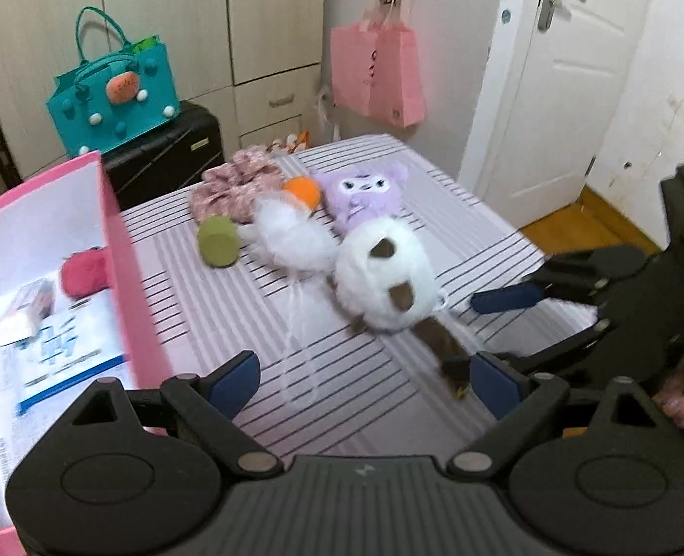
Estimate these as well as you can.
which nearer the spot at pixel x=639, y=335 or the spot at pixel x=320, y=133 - the spot at pixel x=639, y=335
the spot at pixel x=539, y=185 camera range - 1.180 meters
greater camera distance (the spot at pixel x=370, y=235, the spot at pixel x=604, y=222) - the spot at pixel x=604, y=222
